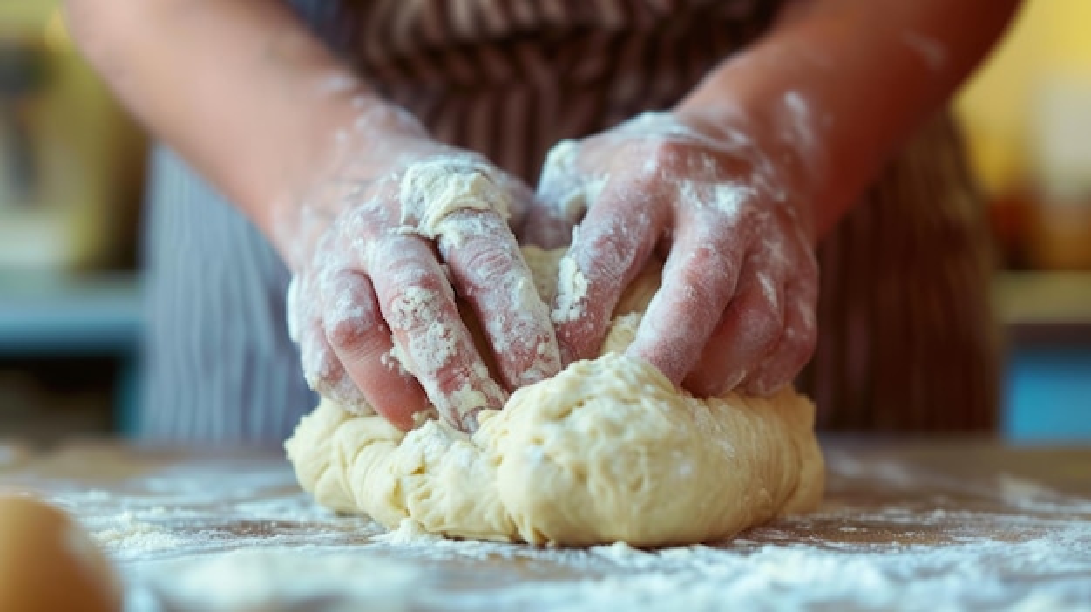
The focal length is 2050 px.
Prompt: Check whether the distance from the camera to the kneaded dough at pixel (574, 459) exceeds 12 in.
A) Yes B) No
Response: A

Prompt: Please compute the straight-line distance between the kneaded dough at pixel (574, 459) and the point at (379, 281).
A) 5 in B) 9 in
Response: A

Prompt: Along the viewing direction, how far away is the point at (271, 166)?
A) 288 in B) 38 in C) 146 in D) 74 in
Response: B

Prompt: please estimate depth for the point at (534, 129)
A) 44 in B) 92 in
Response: A

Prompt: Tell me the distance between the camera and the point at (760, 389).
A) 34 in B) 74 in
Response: A

